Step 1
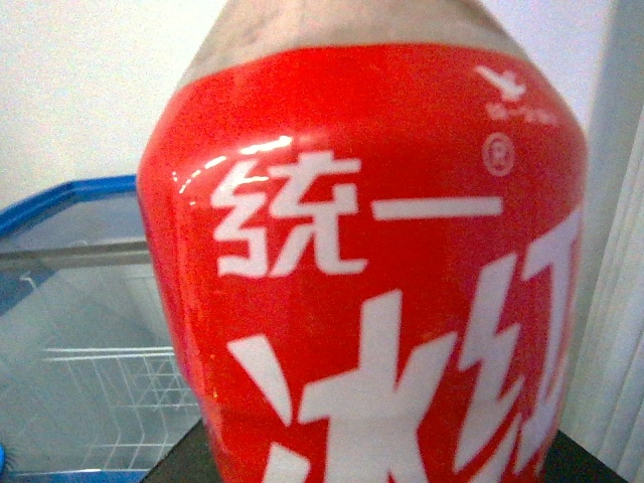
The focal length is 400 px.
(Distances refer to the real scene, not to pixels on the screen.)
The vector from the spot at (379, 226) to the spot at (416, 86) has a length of two centimetres.
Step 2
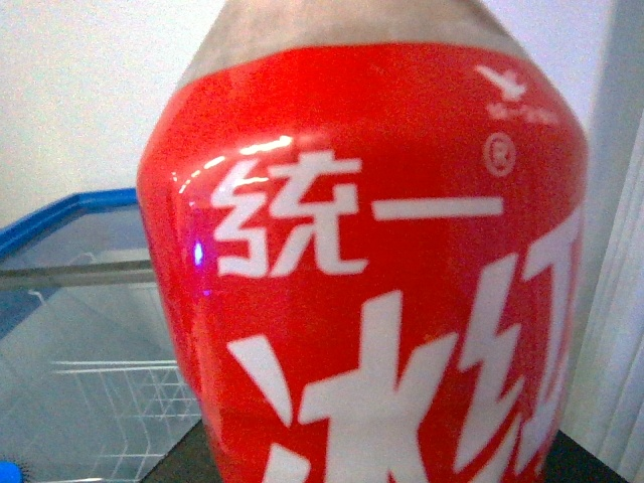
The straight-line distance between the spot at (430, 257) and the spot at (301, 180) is two centimetres.
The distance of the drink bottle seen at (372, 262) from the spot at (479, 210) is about two centimetres.
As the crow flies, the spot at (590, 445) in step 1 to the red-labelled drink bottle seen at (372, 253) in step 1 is eighty-eight centimetres.
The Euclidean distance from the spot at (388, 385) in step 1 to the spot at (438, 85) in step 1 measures five centimetres.
